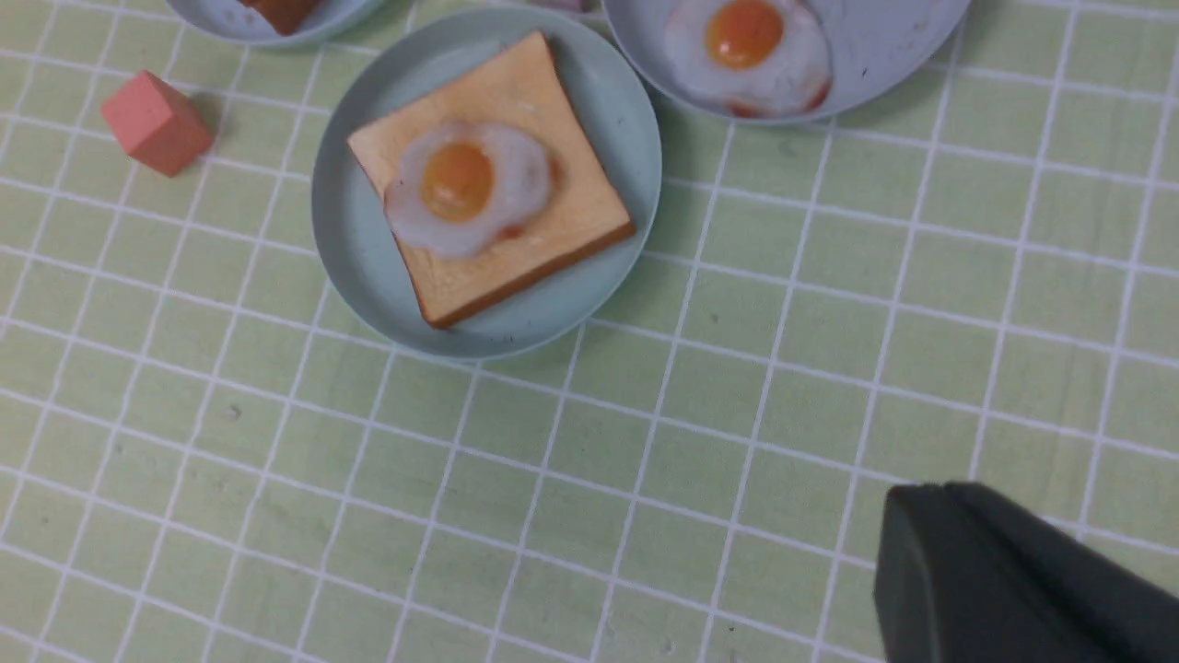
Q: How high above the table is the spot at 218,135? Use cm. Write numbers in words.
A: zero centimetres
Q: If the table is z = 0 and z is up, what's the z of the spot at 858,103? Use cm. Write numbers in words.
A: two centimetres
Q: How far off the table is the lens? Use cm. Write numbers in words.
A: forty centimetres
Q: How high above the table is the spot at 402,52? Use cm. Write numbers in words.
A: two centimetres
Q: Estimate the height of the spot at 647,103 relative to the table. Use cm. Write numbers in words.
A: two centimetres
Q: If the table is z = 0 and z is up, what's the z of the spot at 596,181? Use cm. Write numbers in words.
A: two centimetres
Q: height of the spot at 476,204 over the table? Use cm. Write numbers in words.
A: three centimetres
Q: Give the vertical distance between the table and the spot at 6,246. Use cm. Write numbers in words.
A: zero centimetres
